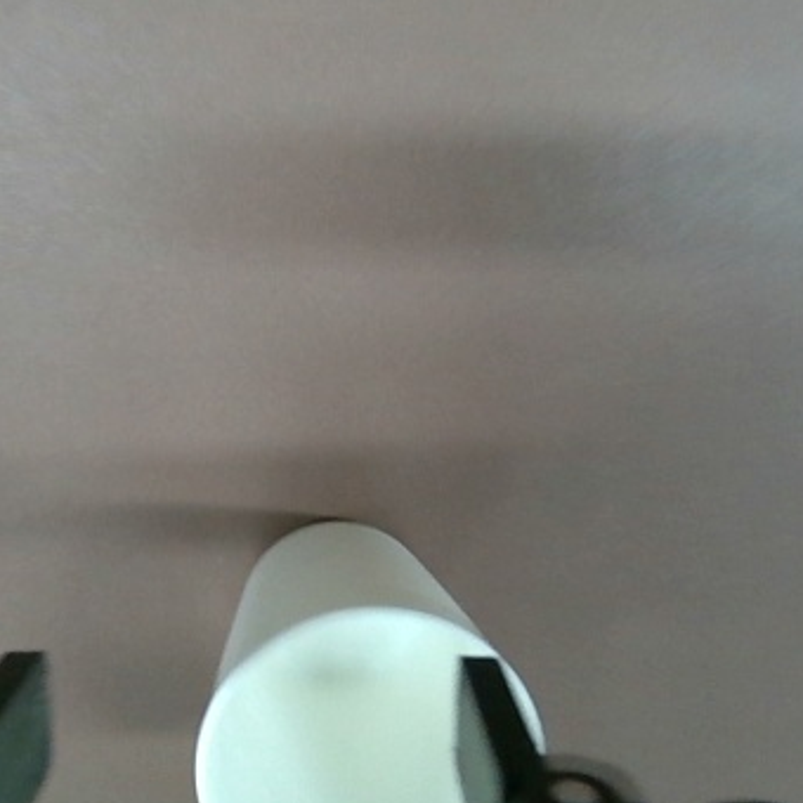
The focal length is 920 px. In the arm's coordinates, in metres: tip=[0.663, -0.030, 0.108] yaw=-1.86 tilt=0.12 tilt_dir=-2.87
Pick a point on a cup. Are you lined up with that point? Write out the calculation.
Cup: pixel (348, 591)
Spot straight below the gripper: (248, 515)
Offset right in the picture ≈ 0.023 m
Offset up in the picture ≈ 0.004 m
Picture right, in the arm's axes = (cos(yaw), sin(yaw)) = (cos(-1.86), sin(-1.86)) = (-0.285, -0.958)
Picture up, in the arm's axes = (-sin(yaw), cos(yaw)) = (0.958, -0.285)
Move = offset right × picture right + offset up × picture up = 0.023 × (-0.285, -0.958) + 0.004 × (0.958, -0.285) = (-0.003, -0.023) m
New position = tip + move = (0.663, -0.030) + (-0.003, -0.023) = (0.660, -0.053) m
Distance to move = √((-0.003)² + (-0.023)²) = 0.023 m
Lined up (within 0.02 m)? 0.023 ≥ 0.02, so no
